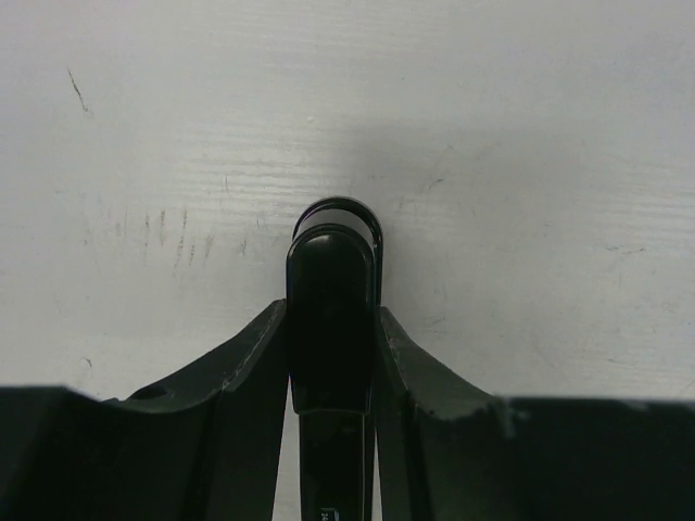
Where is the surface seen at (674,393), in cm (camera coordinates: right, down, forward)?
(14.3, 5.6, 18.3)

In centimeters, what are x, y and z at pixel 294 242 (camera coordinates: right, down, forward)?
(-1.6, -0.7, 13.5)

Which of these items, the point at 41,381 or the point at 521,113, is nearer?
the point at 521,113

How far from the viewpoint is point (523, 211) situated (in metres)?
0.172

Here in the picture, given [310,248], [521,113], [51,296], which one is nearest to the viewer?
[310,248]

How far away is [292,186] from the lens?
174mm

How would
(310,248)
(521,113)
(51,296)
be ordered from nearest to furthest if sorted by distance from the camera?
(310,248) → (521,113) → (51,296)

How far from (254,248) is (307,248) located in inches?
2.17

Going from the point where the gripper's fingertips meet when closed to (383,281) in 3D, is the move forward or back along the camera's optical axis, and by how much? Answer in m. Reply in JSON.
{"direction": "forward", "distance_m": 0.030}

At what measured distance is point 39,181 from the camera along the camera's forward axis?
6.97 inches

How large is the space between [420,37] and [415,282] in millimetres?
96

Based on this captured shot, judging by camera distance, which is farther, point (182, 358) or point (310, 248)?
point (182, 358)

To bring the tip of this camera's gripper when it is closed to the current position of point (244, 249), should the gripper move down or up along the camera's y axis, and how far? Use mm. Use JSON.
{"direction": "up", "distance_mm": 24}

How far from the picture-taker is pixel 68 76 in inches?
6.67

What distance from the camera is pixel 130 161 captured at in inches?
6.86

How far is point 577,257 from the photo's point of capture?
0.572 ft

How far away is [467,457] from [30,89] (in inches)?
8.40

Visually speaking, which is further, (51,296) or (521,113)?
(51,296)

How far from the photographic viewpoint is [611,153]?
167 millimetres

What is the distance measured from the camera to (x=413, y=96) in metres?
0.166

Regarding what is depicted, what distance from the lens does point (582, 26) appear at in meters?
0.159

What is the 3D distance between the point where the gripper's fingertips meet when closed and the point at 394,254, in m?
0.043

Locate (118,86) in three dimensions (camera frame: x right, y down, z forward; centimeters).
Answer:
(-9.1, -7.2, 16.9)

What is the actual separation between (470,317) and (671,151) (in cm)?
10.2

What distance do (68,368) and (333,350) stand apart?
15.6cm

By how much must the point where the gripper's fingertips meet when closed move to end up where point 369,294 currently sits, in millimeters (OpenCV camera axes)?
(13, -8, -17)

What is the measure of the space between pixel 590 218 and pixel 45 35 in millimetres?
230
